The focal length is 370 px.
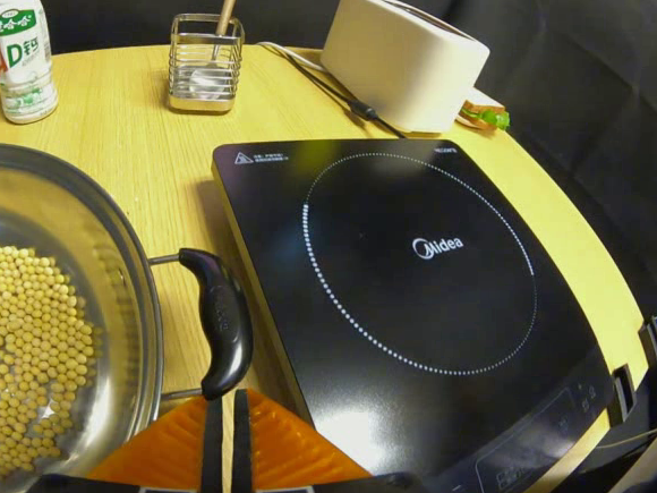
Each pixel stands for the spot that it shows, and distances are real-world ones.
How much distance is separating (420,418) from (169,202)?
0.249 meters

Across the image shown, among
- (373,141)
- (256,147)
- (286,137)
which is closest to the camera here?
(256,147)

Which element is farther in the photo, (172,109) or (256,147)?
(172,109)

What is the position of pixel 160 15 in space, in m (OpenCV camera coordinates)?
(-0.257, -0.461, 0.459)

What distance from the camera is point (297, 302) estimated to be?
0.190m

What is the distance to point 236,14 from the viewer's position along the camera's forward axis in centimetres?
52.8

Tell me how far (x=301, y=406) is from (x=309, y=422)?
0.033ft

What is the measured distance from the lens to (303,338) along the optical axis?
0.585ft

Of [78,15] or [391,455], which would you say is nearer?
[391,455]

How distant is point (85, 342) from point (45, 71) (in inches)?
12.28

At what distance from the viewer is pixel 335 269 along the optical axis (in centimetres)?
21.1

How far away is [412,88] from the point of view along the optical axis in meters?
0.373

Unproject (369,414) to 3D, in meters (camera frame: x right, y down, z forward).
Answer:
(0.026, 0.094, 0.165)

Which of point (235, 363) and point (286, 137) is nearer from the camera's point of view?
point (235, 363)

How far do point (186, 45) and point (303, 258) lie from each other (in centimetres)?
28.7

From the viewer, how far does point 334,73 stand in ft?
1.566

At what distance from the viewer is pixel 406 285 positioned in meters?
0.221

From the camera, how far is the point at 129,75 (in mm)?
372

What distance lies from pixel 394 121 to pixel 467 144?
0.141 m

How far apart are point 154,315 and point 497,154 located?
534 mm

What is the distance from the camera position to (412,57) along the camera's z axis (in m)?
0.348

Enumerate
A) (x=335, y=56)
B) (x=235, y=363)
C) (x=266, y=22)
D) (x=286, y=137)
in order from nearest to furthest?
(x=235, y=363)
(x=286, y=137)
(x=335, y=56)
(x=266, y=22)

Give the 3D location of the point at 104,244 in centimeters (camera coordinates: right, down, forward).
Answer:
(-11.8, 0.0, 16.7)
